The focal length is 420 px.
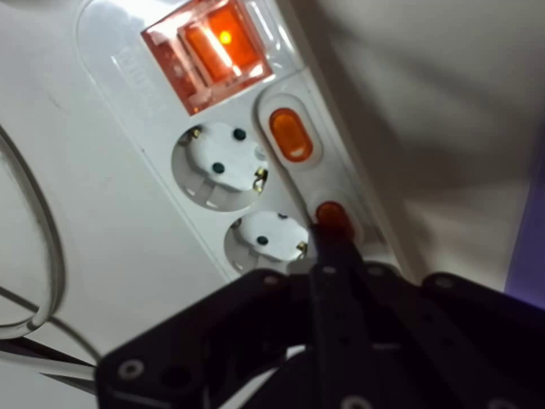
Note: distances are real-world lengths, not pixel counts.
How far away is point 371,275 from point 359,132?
8.4 centimetres

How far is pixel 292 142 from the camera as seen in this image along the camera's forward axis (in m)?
0.158

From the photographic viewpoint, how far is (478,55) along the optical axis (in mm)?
170

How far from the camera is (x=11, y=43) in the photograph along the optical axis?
0.620 feet

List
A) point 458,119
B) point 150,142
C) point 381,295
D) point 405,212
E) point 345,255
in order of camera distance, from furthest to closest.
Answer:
point 405,212 > point 458,119 > point 150,142 > point 345,255 > point 381,295

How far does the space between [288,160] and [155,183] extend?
8.9 cm

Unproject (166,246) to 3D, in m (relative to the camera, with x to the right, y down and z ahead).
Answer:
(-0.061, 0.024, 0.238)

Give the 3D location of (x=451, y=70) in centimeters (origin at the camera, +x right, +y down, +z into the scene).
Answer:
(7.3, -5.5, 17.4)

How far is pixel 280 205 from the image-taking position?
17.4cm

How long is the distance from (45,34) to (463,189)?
0.205 meters

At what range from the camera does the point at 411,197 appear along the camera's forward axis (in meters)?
0.205

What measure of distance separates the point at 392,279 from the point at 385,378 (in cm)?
4.3

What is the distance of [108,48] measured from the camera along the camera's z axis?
146 mm

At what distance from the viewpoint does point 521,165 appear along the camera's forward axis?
190 millimetres

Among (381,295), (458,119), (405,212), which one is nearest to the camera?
(381,295)

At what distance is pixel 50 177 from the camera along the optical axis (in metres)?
0.224

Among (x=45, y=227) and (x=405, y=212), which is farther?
(x=45, y=227)

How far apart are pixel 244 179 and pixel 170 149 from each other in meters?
0.036

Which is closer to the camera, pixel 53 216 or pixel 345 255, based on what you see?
pixel 345 255

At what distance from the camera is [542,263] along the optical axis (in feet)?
0.697

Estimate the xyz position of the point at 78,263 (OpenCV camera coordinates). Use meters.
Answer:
(-0.120, 0.037, 0.254)

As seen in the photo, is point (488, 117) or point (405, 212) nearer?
point (488, 117)
